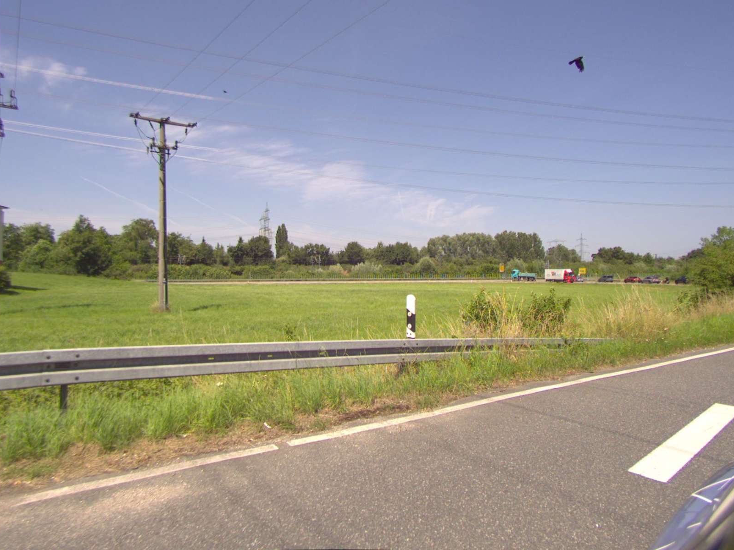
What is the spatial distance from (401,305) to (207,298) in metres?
21.5

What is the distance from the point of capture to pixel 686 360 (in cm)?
814

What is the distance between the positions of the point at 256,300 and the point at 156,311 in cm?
1175

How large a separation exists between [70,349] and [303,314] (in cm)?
1424

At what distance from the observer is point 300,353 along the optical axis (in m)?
16.8

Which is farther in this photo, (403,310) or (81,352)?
(403,310)

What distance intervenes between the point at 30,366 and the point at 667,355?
1649cm

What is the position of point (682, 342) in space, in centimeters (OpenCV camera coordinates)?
(626, 129, 948)

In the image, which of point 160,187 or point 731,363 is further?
point 160,187

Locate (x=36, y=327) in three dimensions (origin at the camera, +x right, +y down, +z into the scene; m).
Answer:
(-17.09, 2.64, 22.56)

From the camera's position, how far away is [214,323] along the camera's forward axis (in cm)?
2384

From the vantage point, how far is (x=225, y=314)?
99.7 feet

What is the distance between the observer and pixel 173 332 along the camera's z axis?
19.8 m

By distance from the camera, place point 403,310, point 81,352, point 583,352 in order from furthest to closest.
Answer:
point 403,310, point 81,352, point 583,352

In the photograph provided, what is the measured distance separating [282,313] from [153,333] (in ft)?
39.5

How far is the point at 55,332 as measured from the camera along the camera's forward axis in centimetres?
2033

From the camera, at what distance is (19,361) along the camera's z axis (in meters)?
13.8

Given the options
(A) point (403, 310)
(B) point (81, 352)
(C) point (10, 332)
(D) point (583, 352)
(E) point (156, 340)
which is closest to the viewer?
(D) point (583, 352)

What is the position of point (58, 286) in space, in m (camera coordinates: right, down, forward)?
(-49.99, 1.75, 70.83)

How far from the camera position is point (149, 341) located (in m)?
18.0

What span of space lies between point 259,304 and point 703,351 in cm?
3393

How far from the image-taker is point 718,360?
828 centimetres

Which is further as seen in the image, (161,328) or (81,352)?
(161,328)
